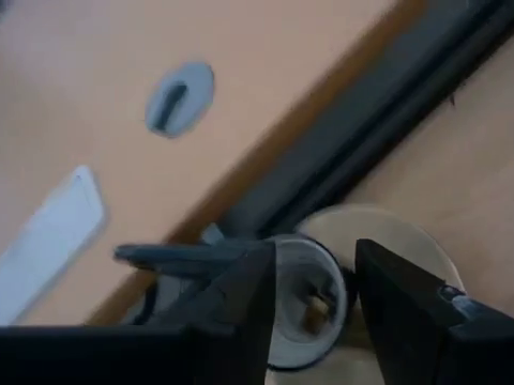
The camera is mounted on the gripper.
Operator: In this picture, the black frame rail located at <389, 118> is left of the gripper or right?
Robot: With respect to the fingers, the black frame rail located at <389, 118> is located on the right.
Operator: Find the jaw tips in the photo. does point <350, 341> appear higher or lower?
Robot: In the photo, point <350, 341> appears lower than the jaw tips.
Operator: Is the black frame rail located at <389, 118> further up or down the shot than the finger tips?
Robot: In the shot, the black frame rail located at <389, 118> appears further up.
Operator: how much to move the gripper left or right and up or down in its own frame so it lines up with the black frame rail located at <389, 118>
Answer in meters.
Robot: The sideways and vertical offset from the gripper's axis to the black frame rail located at <389, 118> is 0.041 m to the right and 0.033 m up.
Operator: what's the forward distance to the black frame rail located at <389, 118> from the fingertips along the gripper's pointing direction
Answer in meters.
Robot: Ignoring sideways offset, the black frame rail located at <389, 118> is ahead of the fingertips along the gripper's pointing direction by 0.076 m.
